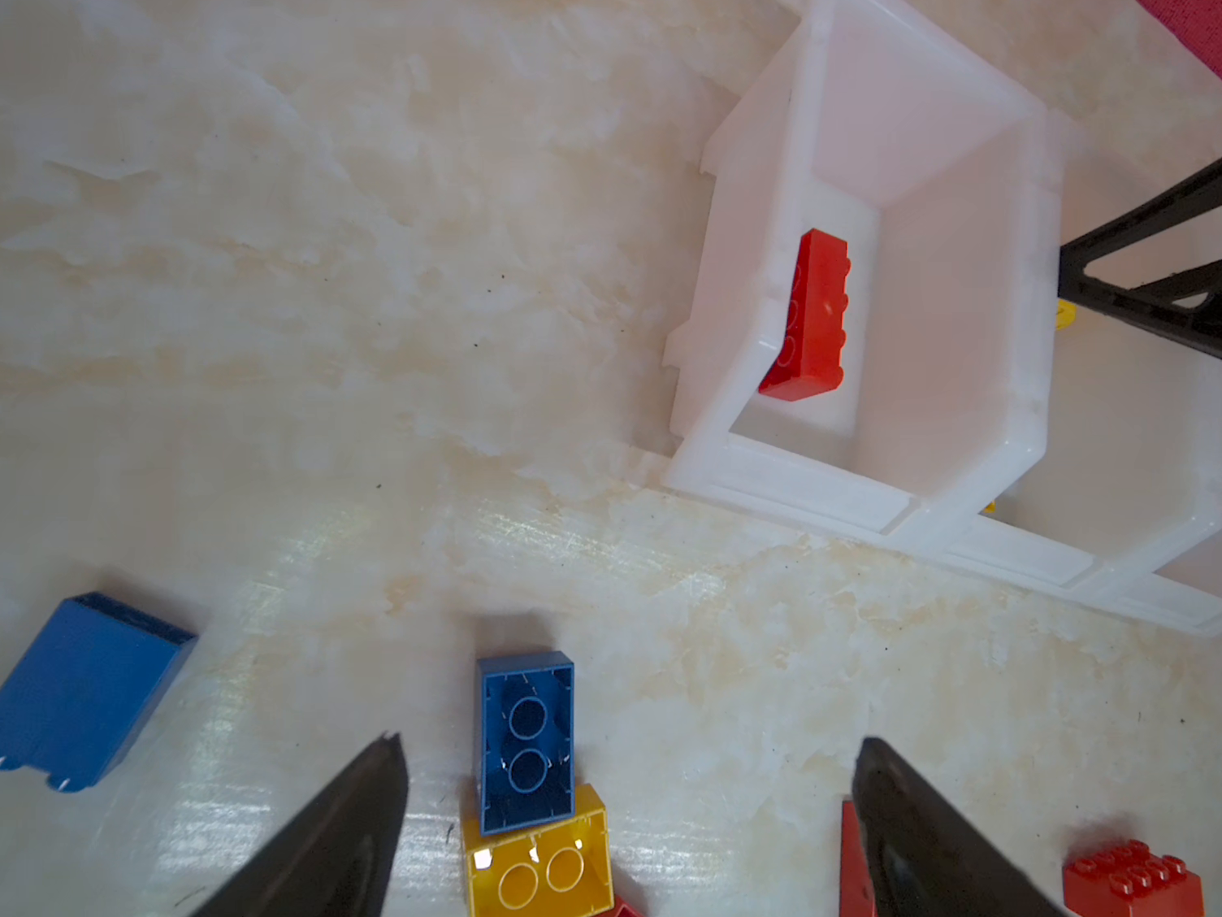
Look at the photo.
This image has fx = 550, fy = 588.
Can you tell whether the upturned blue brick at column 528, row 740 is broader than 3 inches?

No

